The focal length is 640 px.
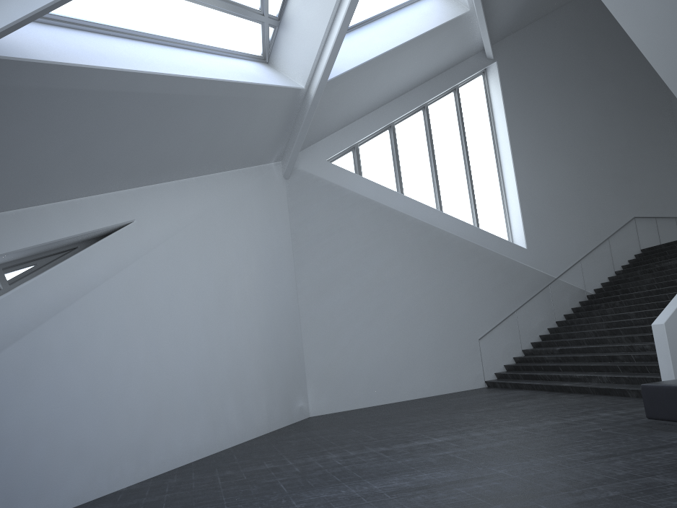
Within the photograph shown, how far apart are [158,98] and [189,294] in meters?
3.23

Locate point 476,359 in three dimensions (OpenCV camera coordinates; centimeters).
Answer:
(368, 282, 1712)

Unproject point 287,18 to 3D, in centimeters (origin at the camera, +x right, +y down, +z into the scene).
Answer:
(-103, -477, 1293)

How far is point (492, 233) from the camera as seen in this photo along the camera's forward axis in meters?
19.1

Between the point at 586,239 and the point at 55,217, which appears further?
the point at 586,239

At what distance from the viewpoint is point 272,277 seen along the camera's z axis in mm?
13684

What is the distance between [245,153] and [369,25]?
520 cm

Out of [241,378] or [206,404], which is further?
[241,378]

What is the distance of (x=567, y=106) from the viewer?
20.9 metres

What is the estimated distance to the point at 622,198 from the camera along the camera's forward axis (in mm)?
21396

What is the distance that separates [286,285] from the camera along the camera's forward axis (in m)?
14.4

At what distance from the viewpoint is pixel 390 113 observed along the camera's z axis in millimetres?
17223

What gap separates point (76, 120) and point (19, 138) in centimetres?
81

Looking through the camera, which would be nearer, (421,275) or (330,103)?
(330,103)

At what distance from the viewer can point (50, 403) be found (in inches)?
284

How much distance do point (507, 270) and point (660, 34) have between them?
7941mm

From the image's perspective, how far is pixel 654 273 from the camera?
58.3ft

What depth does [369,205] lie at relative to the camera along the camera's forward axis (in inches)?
643

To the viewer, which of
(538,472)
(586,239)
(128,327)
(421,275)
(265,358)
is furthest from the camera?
(586,239)

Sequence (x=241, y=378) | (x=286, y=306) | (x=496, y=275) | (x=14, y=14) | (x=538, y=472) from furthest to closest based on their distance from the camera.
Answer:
(x=496, y=275) → (x=286, y=306) → (x=241, y=378) → (x=538, y=472) → (x=14, y=14)

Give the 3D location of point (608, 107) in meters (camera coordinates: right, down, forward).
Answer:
(9.21, -5.02, 21.92)

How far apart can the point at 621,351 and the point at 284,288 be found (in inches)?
294

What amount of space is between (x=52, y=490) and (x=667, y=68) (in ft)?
41.6
